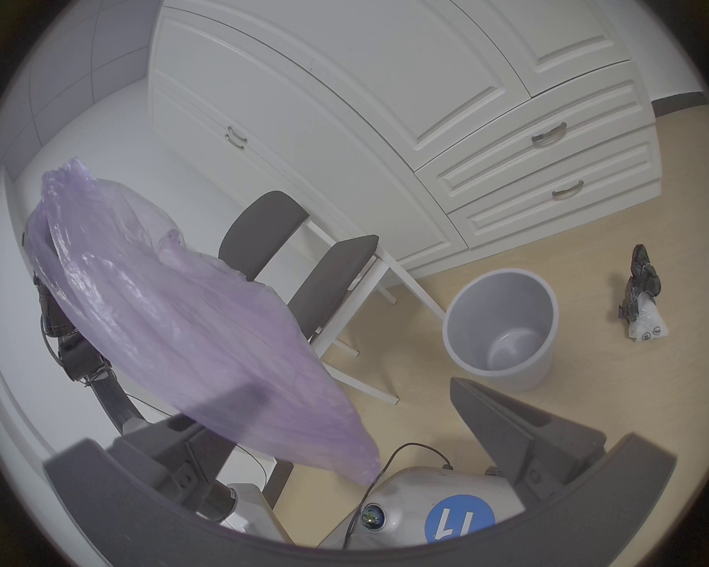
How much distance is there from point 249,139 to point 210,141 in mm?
272

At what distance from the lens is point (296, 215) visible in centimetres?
74.3

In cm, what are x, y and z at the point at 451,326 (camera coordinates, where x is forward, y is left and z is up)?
(40.5, -21.6, -9.5)

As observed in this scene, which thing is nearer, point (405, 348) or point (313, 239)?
point (405, 348)

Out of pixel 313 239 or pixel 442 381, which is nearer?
pixel 442 381

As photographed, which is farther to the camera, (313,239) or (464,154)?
(313,239)

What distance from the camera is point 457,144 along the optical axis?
1.419 feet

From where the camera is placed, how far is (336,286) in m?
0.461

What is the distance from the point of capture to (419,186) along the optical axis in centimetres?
58.6

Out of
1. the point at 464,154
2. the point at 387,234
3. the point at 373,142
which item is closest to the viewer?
the point at 464,154

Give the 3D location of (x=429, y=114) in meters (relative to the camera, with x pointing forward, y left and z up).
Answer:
(0.402, -0.196, 0.445)

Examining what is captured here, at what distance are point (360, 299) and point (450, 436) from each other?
1.486 ft

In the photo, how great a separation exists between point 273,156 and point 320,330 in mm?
686

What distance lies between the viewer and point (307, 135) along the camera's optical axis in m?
0.562

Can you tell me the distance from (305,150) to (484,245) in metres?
0.749

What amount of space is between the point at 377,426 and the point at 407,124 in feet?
3.156

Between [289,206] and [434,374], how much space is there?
80.9 centimetres

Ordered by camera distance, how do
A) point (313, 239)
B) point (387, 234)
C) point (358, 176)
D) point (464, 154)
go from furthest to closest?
point (313, 239) > point (387, 234) > point (358, 176) > point (464, 154)

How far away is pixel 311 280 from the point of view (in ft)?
2.257

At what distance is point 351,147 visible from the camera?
55.8cm

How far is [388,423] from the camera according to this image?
0.583m

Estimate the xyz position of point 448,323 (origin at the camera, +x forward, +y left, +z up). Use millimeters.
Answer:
(402, -205, -87)

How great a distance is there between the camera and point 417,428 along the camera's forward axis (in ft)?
1.640
